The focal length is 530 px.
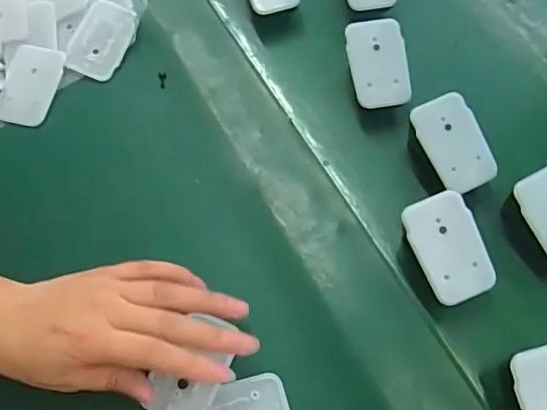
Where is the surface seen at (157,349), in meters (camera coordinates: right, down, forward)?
(-0.066, 0.083, 0.300)

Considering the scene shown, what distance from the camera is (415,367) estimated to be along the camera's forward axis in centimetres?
33.6

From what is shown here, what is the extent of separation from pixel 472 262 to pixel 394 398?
0.102 m

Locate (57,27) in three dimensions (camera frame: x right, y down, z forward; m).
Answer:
(-0.182, -0.149, 0.464)

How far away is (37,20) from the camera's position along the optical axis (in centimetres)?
46.0

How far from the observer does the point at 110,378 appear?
0.312 meters

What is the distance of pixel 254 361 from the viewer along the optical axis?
14.22 inches

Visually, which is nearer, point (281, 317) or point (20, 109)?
point (281, 317)

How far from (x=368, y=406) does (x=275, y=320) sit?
0.277ft

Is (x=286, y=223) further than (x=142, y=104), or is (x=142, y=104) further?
(x=142, y=104)

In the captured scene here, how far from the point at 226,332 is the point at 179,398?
55mm

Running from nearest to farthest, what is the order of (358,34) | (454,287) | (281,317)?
(454,287) < (281,317) < (358,34)

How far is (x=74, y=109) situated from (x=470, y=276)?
0.337 m

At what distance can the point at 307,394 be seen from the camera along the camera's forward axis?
1.142 feet

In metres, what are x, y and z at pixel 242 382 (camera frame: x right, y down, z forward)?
(-0.019, 0.114, 0.332)

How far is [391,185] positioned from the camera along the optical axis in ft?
1.451

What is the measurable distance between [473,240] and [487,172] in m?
0.059

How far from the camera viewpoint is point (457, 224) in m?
0.336

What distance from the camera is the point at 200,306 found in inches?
12.91

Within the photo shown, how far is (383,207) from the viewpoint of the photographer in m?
0.462

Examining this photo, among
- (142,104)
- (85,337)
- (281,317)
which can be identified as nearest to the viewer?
(85,337)

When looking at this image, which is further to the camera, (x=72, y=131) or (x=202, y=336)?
(x=72, y=131)
